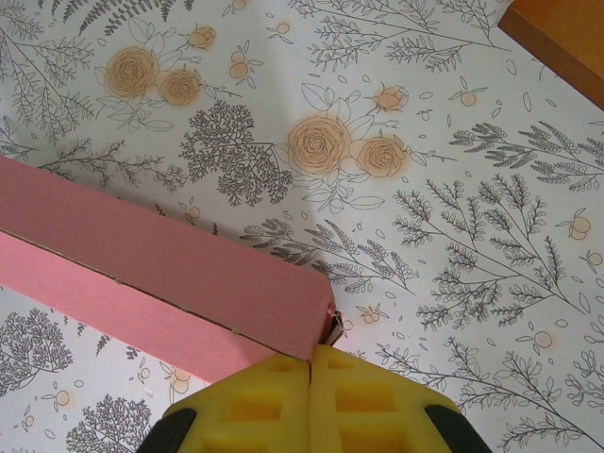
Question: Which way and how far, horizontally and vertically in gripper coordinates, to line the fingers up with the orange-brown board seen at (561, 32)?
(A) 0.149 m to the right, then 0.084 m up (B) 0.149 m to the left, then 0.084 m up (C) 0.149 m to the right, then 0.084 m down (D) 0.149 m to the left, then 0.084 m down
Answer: A

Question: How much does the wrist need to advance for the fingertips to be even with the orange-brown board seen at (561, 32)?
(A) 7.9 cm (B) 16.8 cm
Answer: B

